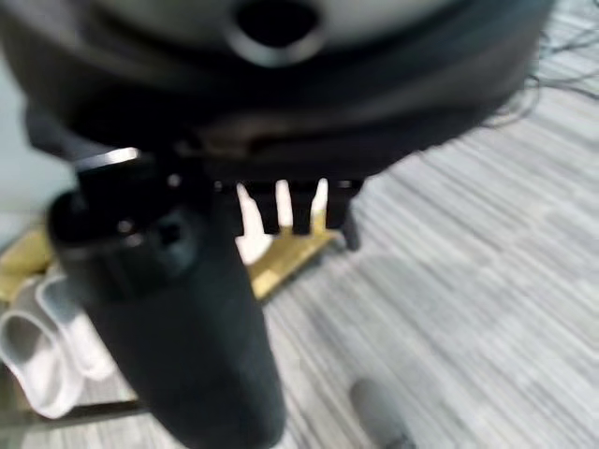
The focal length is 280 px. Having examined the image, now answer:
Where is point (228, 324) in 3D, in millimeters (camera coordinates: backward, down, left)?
(-78, 25, 20)

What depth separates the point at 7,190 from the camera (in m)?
0.389

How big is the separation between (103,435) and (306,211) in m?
0.865

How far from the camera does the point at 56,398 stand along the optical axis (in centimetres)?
36.2

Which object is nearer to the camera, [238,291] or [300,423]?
[238,291]

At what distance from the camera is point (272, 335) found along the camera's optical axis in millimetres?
609

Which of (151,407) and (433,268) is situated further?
(433,268)

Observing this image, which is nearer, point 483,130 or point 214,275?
point 214,275

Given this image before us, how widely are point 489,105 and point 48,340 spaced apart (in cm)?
57.2

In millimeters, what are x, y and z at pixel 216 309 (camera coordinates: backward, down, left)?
(-73, 20, 21)

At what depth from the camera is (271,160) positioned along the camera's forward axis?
0.061m

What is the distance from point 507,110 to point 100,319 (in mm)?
812

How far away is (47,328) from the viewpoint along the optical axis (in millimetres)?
381

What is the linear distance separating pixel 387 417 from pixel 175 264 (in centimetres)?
54.8

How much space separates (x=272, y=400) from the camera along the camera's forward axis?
0.104m

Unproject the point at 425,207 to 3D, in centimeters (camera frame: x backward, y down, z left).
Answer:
(-60.1, -5.6, -26.8)

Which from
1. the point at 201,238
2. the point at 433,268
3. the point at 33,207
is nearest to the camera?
the point at 201,238

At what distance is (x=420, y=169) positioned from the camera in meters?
0.638

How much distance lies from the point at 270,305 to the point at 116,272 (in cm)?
60.2

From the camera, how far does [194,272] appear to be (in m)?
0.064

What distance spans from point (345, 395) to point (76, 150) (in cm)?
57.2

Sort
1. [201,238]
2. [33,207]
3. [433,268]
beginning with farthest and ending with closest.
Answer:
[433,268] → [33,207] → [201,238]

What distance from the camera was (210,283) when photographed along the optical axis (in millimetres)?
69
